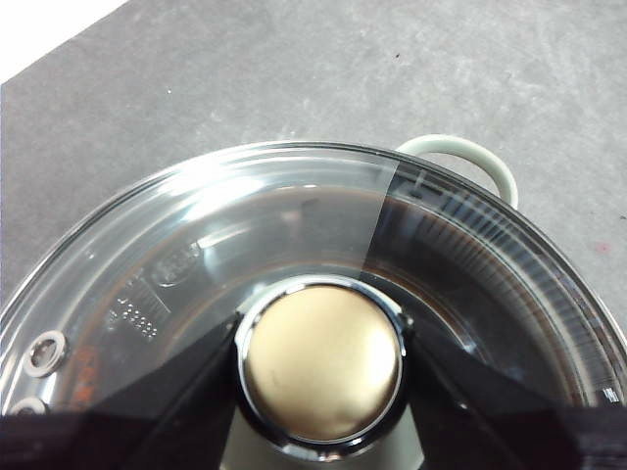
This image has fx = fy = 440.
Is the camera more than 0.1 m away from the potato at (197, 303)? I can't see the potato here.
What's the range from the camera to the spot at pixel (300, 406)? 0.098 m
